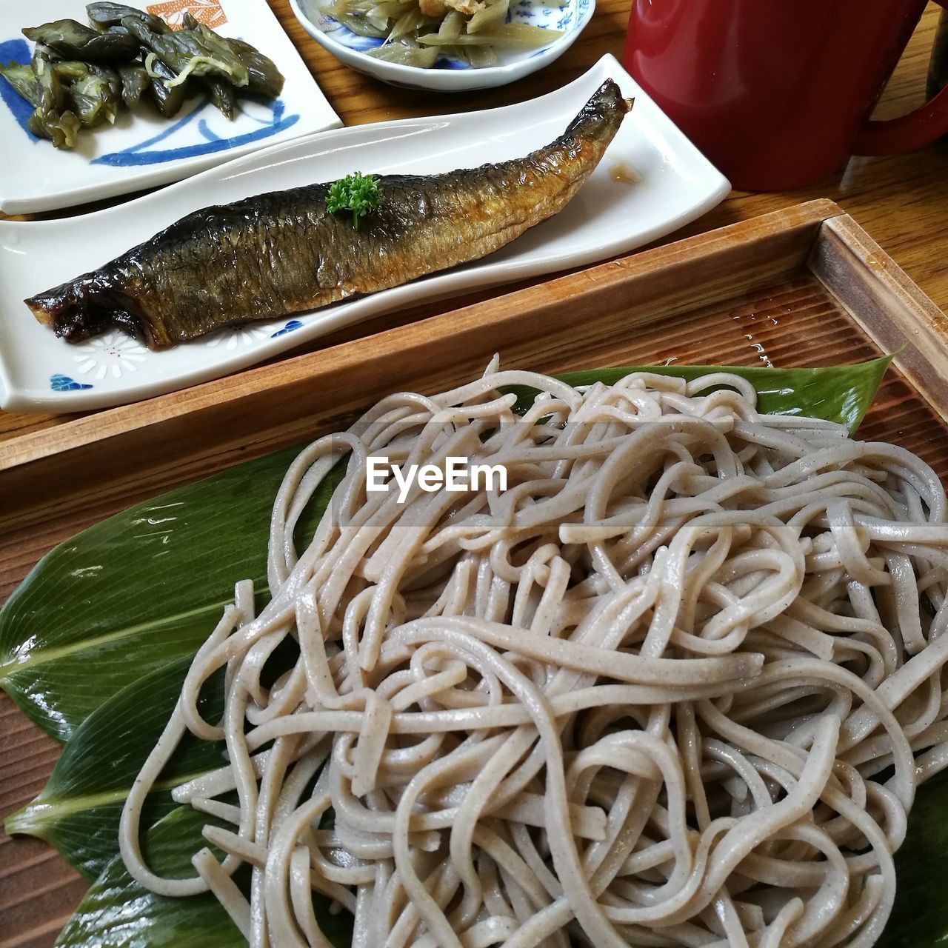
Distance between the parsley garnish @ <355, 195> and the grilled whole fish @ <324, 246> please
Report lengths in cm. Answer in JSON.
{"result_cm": 1.7}
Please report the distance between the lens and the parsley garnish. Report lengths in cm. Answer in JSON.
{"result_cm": 32.5}
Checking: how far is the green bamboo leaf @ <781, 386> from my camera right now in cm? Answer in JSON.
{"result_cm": 29.5}
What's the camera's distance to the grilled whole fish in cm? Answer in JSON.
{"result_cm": 32.4}
